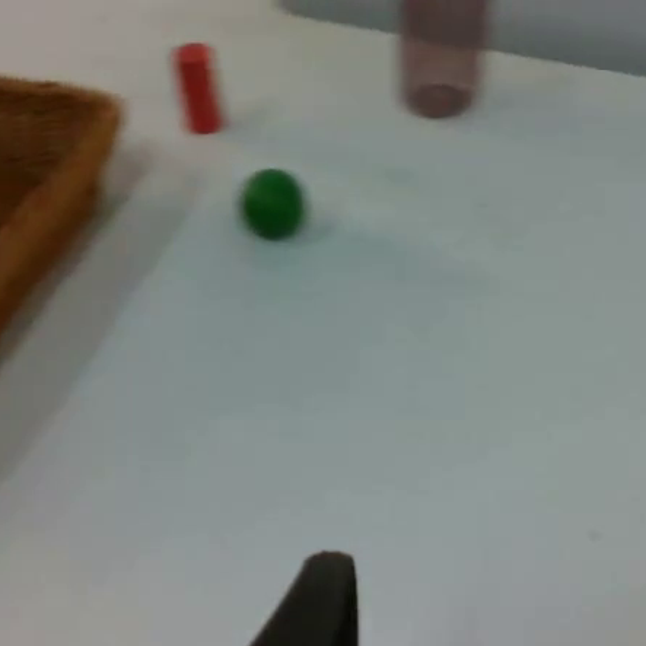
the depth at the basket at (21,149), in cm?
About 64.1 centimetres from the camera.

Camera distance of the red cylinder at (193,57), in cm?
Maybe 64.5 centimetres.

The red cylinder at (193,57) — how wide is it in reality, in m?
Somewhere near 0.026 metres.

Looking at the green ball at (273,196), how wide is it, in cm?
About 4.2 centimetres, judging by the image.

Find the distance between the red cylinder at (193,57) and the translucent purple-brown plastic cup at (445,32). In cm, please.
It comes to 18.2 centimetres.

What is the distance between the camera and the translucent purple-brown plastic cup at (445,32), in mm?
633 millimetres.

